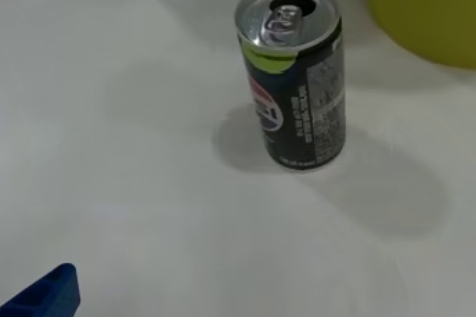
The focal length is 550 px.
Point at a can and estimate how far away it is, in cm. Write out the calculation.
Position in the image: (294, 76)
Opposite edges: (249, 86), (343, 63)
Span in pixels = sqrt((343 - 249)**2 + (86 - 63)**2) = 97 px
Physical span ~ 5.0 cm
Distance from the camera = focal length * physical span / span in pixels = 550 * 5.0 / 97 = 28.4 cm
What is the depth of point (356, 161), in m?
0.33
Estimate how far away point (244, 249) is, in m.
0.30
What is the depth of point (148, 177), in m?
0.34
